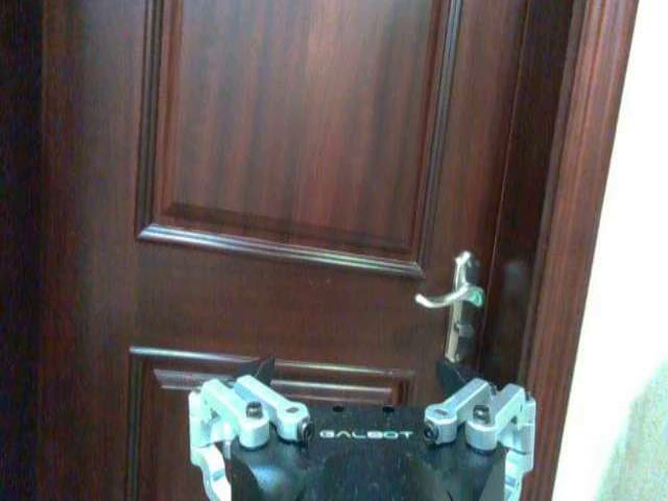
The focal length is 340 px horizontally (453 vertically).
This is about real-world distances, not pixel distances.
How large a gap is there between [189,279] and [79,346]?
16.9 cm

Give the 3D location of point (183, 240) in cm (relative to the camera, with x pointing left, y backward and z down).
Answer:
(23.2, -49.8, -1.3)

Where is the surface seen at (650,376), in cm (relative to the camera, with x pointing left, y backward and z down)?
(-49.7, -55.0, 15.0)

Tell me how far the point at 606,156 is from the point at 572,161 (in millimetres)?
45

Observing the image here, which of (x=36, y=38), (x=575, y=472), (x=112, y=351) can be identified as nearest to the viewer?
(x=36, y=38)

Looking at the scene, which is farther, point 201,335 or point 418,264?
point 418,264

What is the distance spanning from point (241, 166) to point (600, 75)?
50.7 centimetres

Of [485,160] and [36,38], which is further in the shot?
[485,160]

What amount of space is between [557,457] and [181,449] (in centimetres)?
57.1

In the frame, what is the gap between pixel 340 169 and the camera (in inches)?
20.87

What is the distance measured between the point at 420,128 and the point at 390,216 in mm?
114

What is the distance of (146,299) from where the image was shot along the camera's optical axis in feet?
1.638

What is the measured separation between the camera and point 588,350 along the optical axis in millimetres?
526

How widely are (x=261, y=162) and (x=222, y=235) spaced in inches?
3.95

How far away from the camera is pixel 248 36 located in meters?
0.489

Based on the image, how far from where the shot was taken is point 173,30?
1.544 ft

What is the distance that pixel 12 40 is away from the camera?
0.394 meters

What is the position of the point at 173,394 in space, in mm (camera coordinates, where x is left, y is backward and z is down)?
(257, -520, 163)

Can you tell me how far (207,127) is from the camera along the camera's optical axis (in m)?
0.492

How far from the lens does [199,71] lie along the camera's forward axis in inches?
19.00

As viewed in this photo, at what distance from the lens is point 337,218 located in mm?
537

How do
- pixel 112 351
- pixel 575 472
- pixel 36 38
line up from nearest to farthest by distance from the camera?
pixel 36 38, pixel 112 351, pixel 575 472
